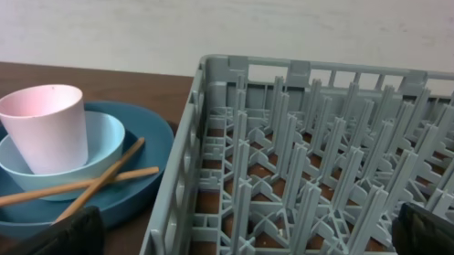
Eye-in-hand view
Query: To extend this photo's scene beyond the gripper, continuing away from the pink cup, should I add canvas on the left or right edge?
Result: Right
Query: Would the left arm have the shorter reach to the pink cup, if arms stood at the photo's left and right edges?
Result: Yes
